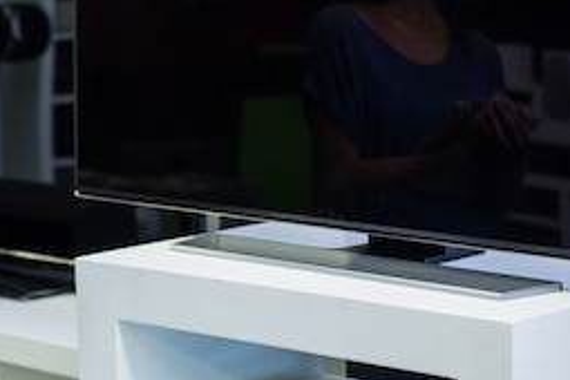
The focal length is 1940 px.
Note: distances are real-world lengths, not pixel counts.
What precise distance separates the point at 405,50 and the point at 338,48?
0.39 ft

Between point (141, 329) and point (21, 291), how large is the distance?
2.96 feet

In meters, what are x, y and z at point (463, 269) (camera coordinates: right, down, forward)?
(0.24, 0.10, 2.59)

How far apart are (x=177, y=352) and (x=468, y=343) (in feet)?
2.02

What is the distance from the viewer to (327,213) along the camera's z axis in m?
2.74

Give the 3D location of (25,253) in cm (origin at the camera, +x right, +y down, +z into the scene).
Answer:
(-50, 12, 372)

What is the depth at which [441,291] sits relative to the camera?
253 centimetres

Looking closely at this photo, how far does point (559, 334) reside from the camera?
2.41 meters

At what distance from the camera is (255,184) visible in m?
2.83

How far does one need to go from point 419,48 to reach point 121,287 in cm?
55

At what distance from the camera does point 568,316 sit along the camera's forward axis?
7.93ft

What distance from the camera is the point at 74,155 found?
3.29 m

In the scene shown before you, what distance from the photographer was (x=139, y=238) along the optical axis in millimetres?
3480

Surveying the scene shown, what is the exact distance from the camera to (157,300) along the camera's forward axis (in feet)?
8.93

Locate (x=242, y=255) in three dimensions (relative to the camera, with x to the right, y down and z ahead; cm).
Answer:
(-6, 9, 277)

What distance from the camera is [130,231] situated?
3496 millimetres
